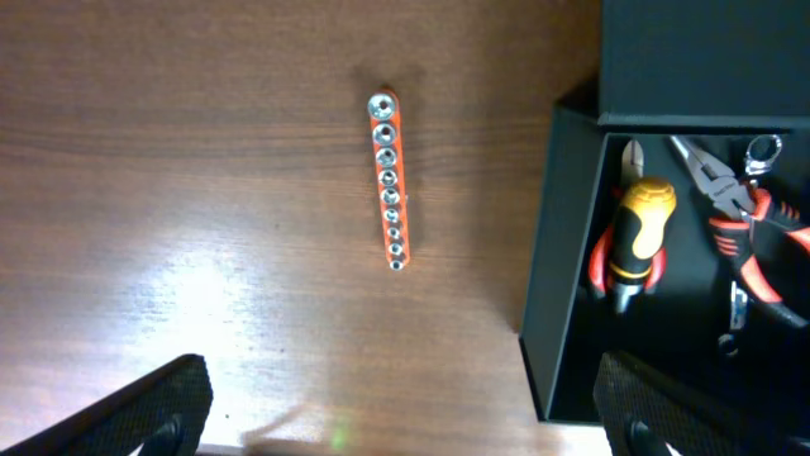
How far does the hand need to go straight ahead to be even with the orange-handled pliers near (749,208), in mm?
155 millimeters
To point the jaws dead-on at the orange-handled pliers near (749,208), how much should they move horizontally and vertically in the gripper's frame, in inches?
8.2 inches right, 1.0 inches down
